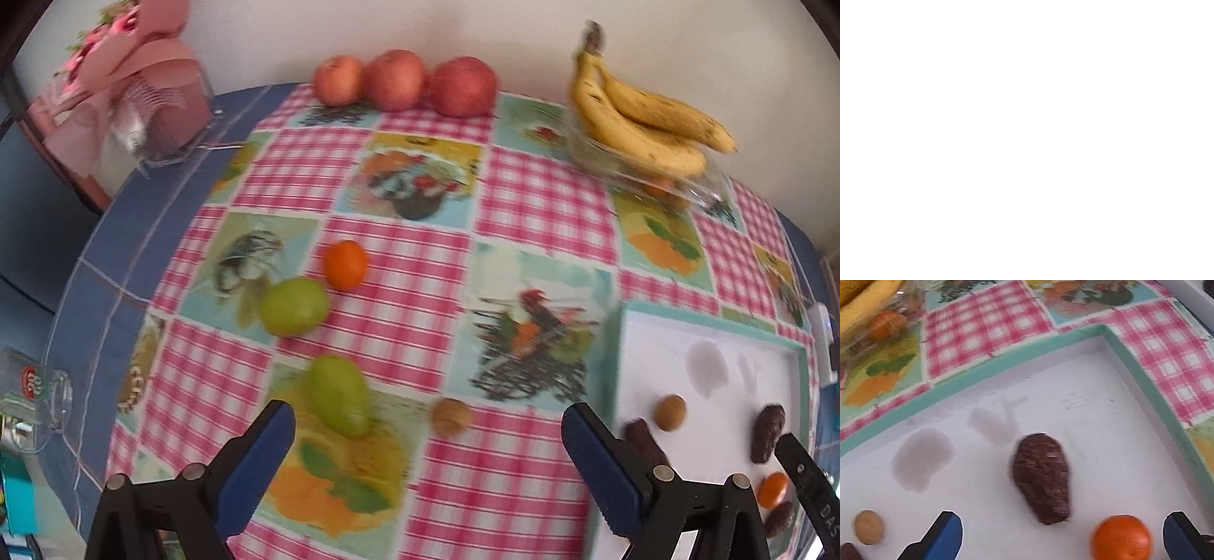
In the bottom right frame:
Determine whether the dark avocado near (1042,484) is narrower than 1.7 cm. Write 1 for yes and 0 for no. 0
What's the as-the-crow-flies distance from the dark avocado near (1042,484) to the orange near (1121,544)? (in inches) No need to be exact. Around 2 in
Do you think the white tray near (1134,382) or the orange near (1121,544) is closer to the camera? The orange
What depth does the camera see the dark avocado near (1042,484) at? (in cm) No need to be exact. Around 16 cm
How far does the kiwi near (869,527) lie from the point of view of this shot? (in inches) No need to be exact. Around 6 in
